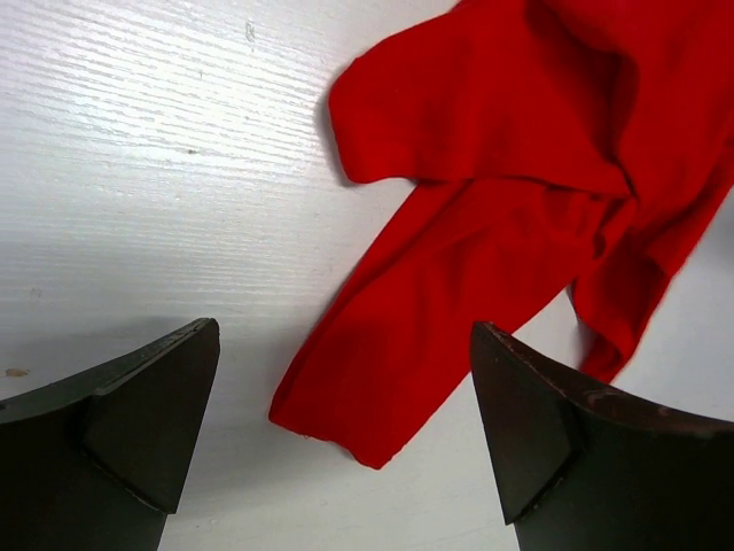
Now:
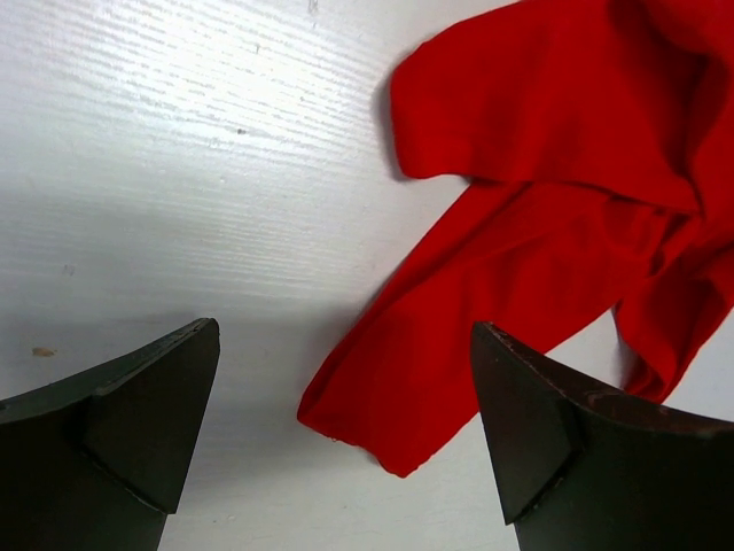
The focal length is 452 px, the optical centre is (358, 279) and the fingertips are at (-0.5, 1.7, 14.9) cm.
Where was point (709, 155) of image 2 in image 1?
[634, 143]
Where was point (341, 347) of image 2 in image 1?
[305, 347]
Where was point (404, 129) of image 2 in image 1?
[346, 138]
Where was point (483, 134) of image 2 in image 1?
[422, 138]
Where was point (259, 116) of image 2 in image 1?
[208, 136]
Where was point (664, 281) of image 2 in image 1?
[611, 262]
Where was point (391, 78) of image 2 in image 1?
[330, 92]
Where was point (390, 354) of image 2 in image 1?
[353, 350]
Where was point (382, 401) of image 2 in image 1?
[349, 395]
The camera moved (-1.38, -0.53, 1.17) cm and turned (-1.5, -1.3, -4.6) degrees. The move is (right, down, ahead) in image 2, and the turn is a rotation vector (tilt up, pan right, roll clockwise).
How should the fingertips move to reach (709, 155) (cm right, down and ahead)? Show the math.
Same point in image 1: (634, 143)
Lens distortion: small
Corrected for the turn = (634, 143) rotated by (1.5, 1.3, 4.6) degrees = (661, 151)
Disparity in x = 661 - 709 = -48 px
Pixels from centre = 661 - 358 = 303 px
Depth = (focal length · move right - pixels from centre · move ahead) / disparity = (452 · (-1.38) - 303 · 1.17) / (-48) = (-623.76 - 354.51) / (-48) = -978.27 / (-48) = 20.4 cm
Right of the camera ≈ 16.1 cm
Down from the camera ≈ -5.7 cm
From the fingertips = (right, down, depth) - fingertips = (16.1, -5.7, 20.4) - (-0.5, 1.7, 14.9) = (16.6, -7.4, 5.5) cm
Would closing now pinch that exact spot? no
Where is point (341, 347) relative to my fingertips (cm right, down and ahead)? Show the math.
Same point in image 1: (305, 347)
Lens distortion: small
Corrected for the turn = (305, 347) rotated by (1.5, 1.3, 4.6) degrees = (311, 331)
Disparity in x = 311 - 341 = -30 px
Pixels from centre = 311 - 358 = -47 px
Depth = (focal length · move right - pixels from centre · move ahead) / disparity = (452 · (-1.38) - (-47) · 1.17) / (-30) = (-623.76 - (-54.99)) / (-30) = -568.77 / (-30) = 19.0 cm
Right of the camera = (x - centre x) · depth / focal length = (341 - 358) · 19.0 / 452 = -0.7 cm
Down from the camera = (y - centre y) · depth / focal length = (347 - 279) · 19.0 / 452 = 2.9 cm
From the fingertips = (right, down, depth) - fingertips = (-0.7, 2.9, 19.0) - (-0.5, 1.7, 14.9) = (-0.2, 1.2, 4.1) cm
Would closing now pinch that exact spot? no
